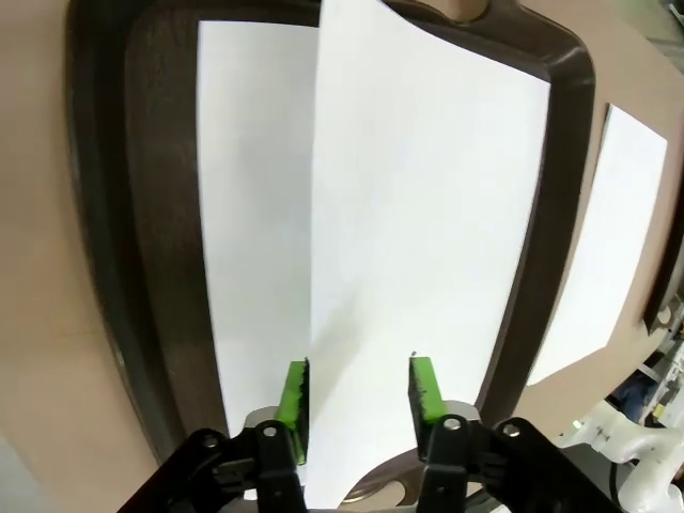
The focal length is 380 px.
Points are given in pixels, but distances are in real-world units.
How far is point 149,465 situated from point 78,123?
0.197 meters

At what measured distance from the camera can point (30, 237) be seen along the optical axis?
12.2cm

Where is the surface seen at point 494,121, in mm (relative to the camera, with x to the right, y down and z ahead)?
(88, -91, 205)

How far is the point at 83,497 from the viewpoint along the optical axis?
0.183 meters

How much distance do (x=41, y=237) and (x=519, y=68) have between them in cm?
26.9

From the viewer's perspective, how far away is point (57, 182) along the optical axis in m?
0.120

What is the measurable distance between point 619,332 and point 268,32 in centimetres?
62.6

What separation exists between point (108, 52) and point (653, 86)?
49.1cm

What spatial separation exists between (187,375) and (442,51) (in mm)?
213

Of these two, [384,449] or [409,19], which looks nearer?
[409,19]

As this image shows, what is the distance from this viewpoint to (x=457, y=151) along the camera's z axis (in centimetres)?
20.3

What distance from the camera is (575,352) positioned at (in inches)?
16.65

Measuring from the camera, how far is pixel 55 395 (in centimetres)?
15.2

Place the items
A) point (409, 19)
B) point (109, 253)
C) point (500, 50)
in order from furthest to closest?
point (500, 50), point (409, 19), point (109, 253)

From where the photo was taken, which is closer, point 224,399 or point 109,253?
point 109,253

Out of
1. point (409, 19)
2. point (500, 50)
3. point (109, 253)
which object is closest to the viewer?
point (109, 253)

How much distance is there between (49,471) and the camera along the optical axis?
16.4 centimetres

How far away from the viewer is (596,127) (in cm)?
26.4

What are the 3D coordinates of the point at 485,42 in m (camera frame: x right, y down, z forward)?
(0.078, -0.130, 0.180)

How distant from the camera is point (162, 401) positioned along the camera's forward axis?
180 millimetres

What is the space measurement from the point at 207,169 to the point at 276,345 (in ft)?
0.326

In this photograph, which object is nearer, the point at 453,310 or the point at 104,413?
the point at 104,413

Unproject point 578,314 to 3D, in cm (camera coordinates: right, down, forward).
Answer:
(26.1, 4.6, 37.9)
